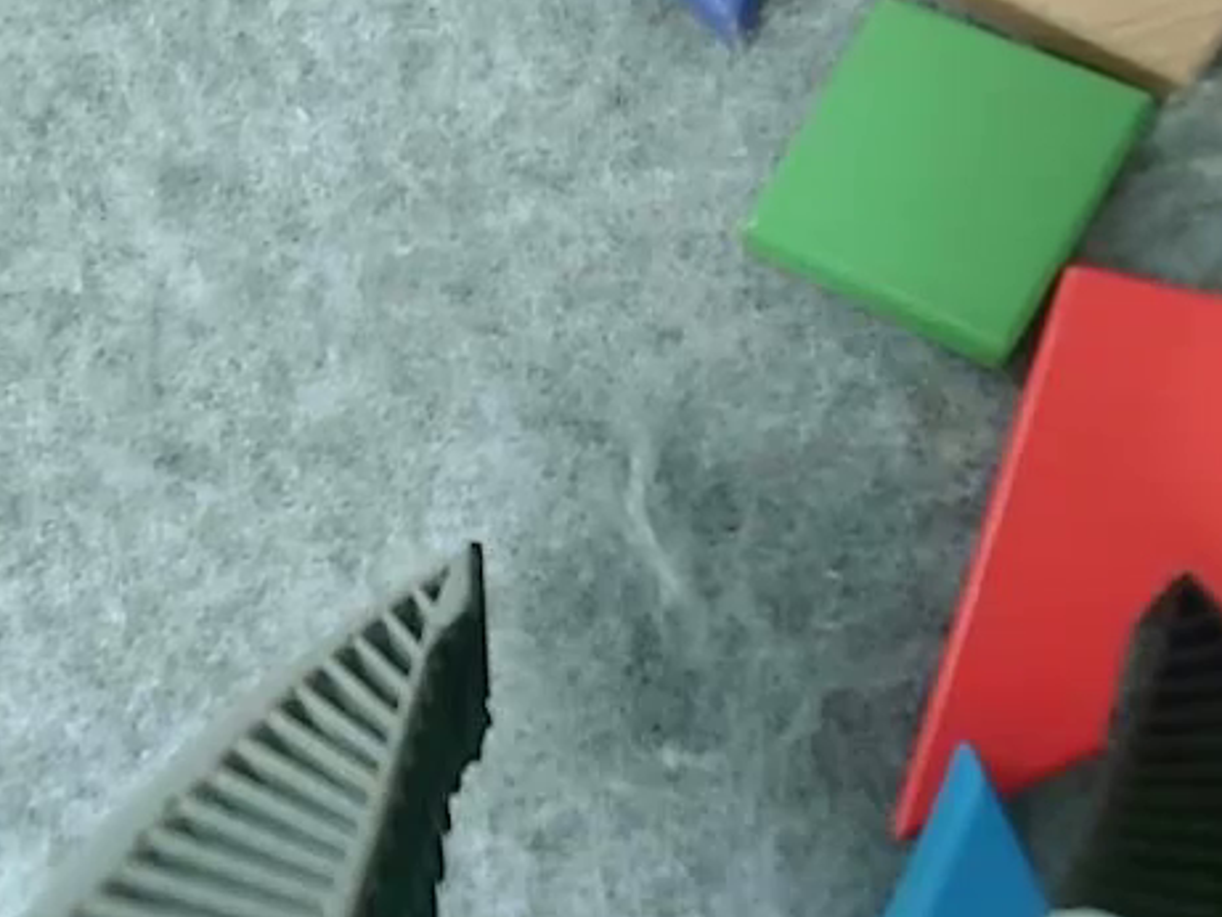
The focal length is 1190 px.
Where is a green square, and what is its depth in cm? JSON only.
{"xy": [950, 168], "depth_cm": 14.1}
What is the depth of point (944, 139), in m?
0.142
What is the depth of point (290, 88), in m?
0.177
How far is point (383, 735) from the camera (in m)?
0.100
